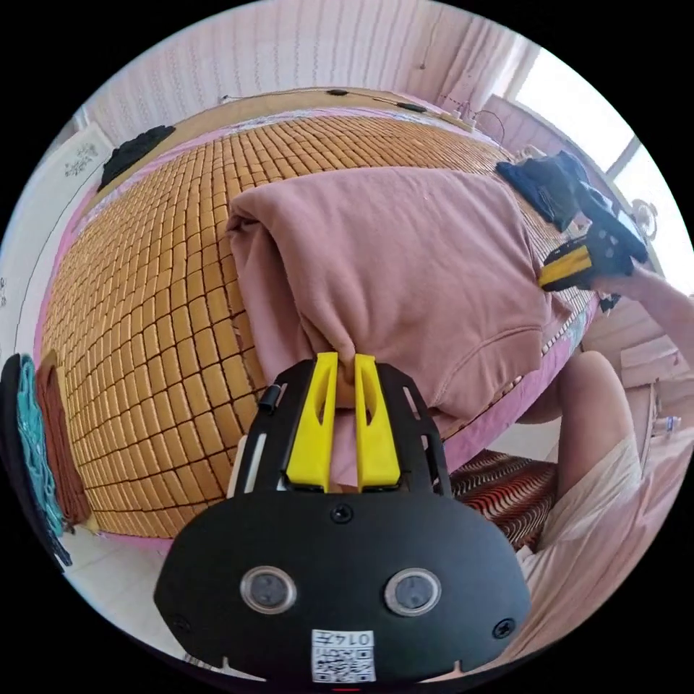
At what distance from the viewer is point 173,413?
14.8 centimetres

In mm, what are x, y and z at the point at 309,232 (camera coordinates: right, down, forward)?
(-35, -104, 154)

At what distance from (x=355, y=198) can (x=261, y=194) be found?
3.82 inches

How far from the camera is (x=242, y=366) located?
0.168 meters

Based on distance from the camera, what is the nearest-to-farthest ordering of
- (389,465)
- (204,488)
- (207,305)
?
(389,465) < (204,488) < (207,305)

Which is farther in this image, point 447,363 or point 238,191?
point 238,191

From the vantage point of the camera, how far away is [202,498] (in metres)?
0.132

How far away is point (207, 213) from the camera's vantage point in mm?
207

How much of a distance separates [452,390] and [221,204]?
38.0cm

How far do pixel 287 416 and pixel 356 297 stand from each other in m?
0.110

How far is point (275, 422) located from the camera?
0.250ft

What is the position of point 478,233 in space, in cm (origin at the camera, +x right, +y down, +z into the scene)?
(16.1, -15.2, 20.1)

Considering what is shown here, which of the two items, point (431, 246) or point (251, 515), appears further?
point (431, 246)

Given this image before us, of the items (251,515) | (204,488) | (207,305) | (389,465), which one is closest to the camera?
(251,515)

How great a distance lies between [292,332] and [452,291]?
6.09 inches

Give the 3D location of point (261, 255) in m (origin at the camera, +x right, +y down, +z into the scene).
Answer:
(-0.088, -0.096, 0.174)

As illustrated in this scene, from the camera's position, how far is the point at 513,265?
8.17 inches

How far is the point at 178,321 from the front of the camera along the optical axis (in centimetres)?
16.9

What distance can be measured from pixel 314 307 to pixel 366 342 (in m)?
0.049

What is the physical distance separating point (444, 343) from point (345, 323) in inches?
3.46

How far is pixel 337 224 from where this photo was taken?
0.164m

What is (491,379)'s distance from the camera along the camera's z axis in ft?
0.584

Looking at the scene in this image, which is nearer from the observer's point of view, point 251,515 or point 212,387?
point 251,515
